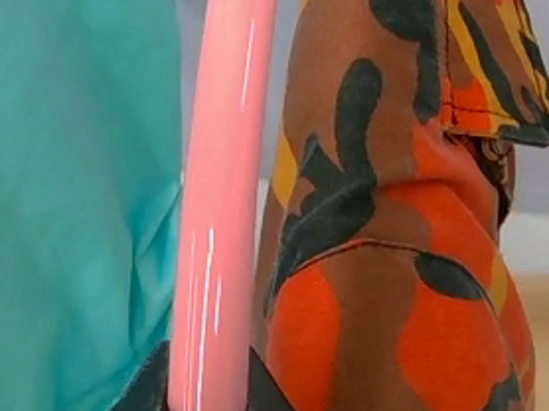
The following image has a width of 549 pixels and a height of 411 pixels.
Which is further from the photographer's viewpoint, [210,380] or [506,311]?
[506,311]

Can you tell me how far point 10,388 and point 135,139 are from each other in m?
0.199

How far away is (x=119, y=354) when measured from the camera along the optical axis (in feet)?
1.954

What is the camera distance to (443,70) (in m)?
0.239

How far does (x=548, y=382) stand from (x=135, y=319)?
32.4 cm

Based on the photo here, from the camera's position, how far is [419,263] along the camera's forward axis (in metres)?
0.199

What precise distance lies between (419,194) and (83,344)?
393mm

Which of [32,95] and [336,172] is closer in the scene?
[336,172]

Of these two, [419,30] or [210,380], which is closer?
[210,380]

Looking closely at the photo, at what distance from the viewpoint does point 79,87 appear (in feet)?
1.620

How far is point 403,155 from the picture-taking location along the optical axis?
21.9 cm

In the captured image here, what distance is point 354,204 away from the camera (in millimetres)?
209

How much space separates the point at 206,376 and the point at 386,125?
13.1cm

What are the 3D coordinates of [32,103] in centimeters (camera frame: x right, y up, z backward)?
(-14.4, 6.0, -45.3)

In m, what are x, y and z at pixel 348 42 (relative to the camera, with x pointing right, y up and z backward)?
(0.021, 0.047, -0.234)

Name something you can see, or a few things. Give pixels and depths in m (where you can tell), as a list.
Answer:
- trousers (397,251): 0.200 m
- pink hanger (218,192)

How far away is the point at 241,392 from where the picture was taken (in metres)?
0.108

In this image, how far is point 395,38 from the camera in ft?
0.774
